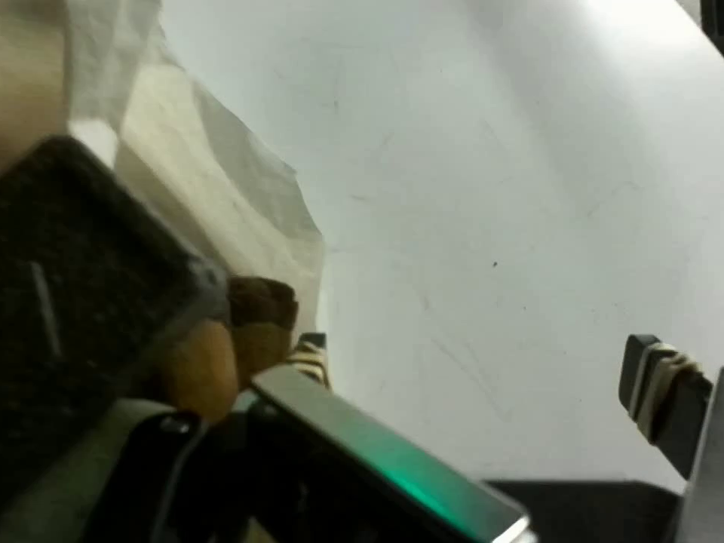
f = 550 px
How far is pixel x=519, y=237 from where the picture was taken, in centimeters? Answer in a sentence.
Pixel x=519, y=237 sits 25.9 centimeters from the camera.
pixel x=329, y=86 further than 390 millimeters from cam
No.
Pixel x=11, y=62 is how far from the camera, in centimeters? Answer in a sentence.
Pixel x=11, y=62 is at a depth of 18.3 centimeters.
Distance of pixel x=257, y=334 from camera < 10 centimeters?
No.
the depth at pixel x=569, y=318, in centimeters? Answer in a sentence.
The estimated depth of pixel x=569, y=318 from the camera is 26.6 centimeters.
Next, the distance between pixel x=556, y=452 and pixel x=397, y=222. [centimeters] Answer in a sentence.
Measured in 3D, the distance from pixel x=556, y=452 to pixel x=397, y=222 is 13.2 centimeters.
